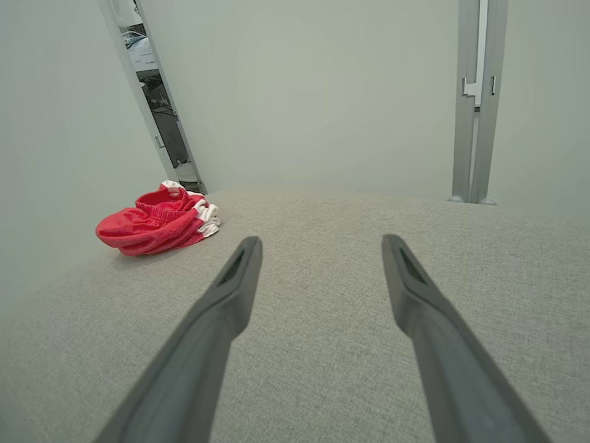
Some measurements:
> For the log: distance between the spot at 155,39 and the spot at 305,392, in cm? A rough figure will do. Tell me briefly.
About 124 cm apart.
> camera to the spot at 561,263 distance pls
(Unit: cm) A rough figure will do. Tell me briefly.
Roughly 27 cm from the viewpoint.
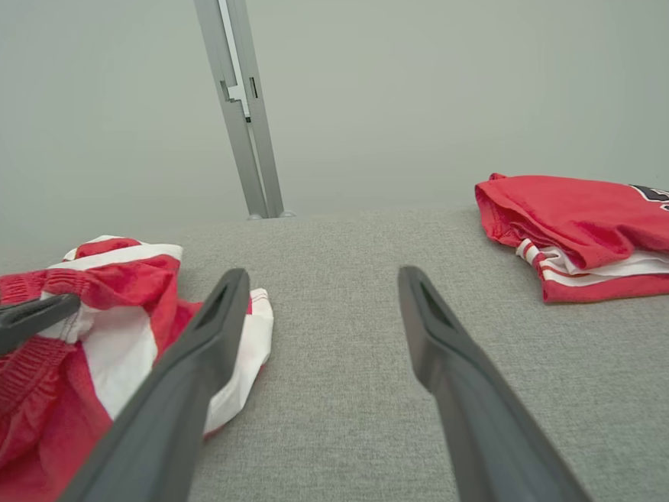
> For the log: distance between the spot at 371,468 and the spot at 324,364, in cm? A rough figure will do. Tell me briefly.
About 7 cm apart.
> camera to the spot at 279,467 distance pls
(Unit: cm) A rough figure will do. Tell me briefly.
Roughly 20 cm from the viewpoint.
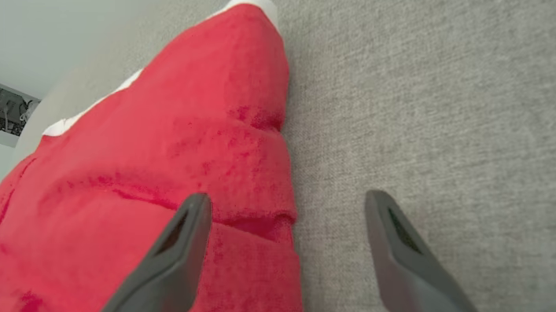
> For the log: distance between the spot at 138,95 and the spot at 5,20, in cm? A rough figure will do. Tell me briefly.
About 95 cm apart.
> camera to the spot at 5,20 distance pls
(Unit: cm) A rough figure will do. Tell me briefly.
Roughly 86 cm from the viewpoint.
